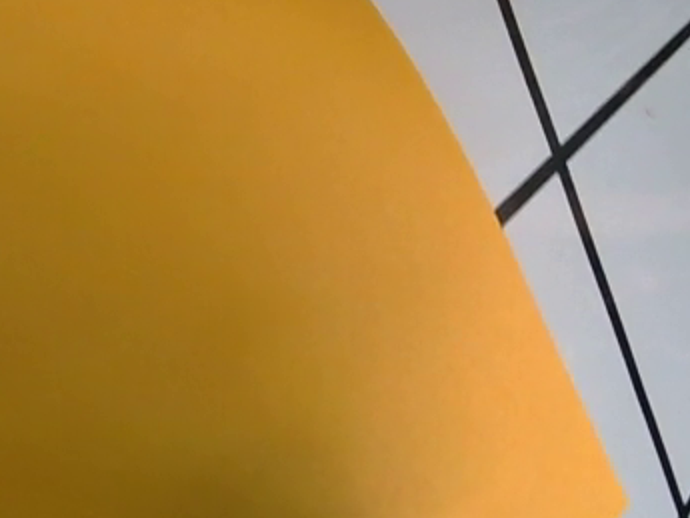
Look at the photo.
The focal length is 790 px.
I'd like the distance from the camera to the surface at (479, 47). 14.8cm
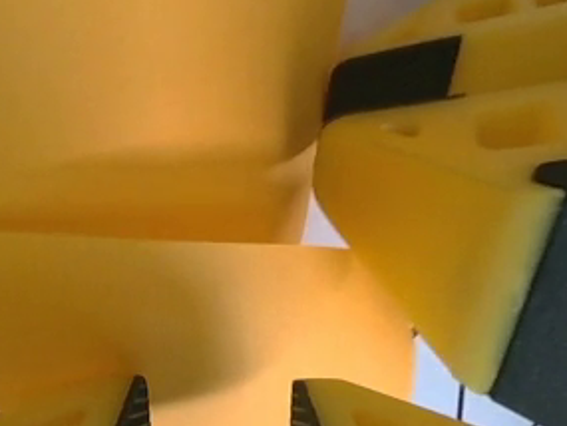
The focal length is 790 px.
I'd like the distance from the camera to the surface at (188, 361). 11.1cm
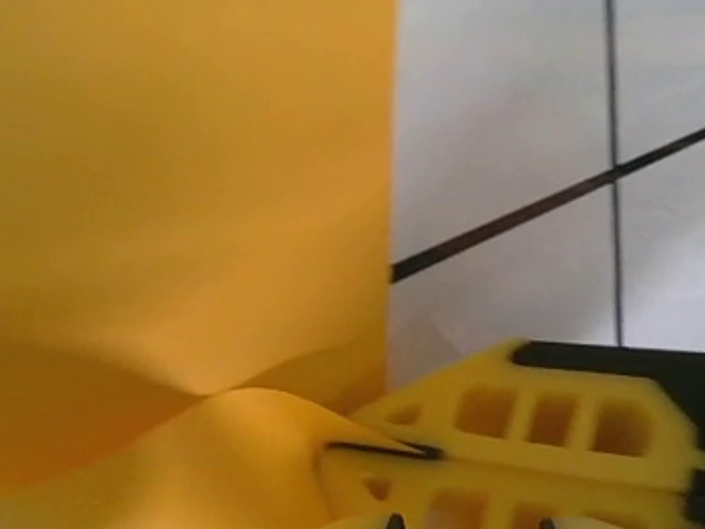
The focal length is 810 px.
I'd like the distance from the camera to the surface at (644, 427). 12.7cm
